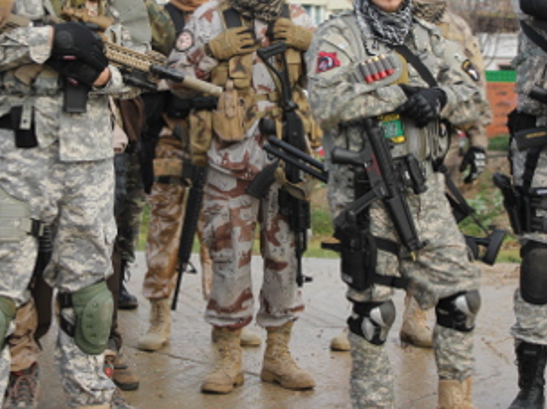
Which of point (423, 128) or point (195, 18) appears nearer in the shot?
point (423, 128)

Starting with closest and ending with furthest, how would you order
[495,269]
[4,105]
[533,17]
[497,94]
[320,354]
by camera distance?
[4,105] → [533,17] → [320,354] → [495,269] → [497,94]

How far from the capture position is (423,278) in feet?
17.3

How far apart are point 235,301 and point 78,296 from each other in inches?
62.2

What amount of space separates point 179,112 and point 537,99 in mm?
2100

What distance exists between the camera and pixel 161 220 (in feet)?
23.2

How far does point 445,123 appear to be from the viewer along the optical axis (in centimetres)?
533

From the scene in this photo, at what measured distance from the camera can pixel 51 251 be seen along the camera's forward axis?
4.77m

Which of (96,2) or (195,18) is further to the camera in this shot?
(195,18)

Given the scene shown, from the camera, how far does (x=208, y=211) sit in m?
6.28

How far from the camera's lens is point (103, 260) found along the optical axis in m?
4.78

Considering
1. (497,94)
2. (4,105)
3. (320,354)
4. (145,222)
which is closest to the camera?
(4,105)

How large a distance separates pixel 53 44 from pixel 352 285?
1700 mm

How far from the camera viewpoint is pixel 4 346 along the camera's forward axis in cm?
461

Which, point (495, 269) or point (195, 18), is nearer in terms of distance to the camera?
point (195, 18)

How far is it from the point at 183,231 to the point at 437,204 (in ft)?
5.98

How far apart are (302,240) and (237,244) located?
34cm

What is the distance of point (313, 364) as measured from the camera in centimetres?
663

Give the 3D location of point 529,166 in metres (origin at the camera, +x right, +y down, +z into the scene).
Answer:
(1.25, -0.19, 5.78)

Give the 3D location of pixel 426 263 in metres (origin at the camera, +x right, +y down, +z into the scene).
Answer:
(0.67, 0.26, 5.24)

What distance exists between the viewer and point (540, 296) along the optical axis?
18.7 ft

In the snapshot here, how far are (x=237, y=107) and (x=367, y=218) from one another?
1228 millimetres

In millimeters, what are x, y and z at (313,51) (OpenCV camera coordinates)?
(178, -687, 5276)
